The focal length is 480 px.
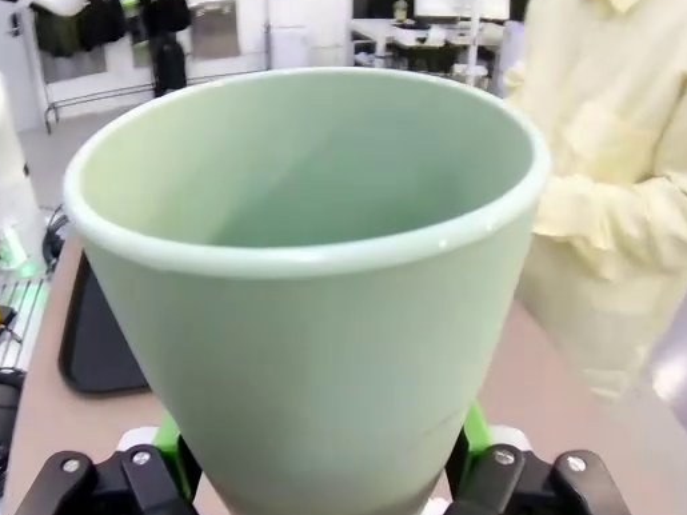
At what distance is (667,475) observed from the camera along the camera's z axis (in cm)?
126.1

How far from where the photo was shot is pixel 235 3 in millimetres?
3682

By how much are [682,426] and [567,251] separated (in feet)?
4.571

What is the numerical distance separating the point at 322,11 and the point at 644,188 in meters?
4.101

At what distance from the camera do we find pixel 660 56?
0.432 m

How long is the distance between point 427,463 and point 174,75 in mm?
4143

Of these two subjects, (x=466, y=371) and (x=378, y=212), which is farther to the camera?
(x=378, y=212)

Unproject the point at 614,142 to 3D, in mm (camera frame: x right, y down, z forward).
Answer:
(332, -138, 514)

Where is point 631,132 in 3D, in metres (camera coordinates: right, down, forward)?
(0.347, -0.147, 0.494)

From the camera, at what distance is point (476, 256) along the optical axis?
0.065 metres

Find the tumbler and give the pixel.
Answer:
[312,250]

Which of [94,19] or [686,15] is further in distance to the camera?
[94,19]

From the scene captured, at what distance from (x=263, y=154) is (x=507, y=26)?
3236 mm

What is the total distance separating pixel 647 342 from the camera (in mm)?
648

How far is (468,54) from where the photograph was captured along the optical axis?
2.896 meters

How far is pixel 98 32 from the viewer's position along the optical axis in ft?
10.436

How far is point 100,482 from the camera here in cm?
9.8

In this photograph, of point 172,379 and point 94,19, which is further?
point 94,19
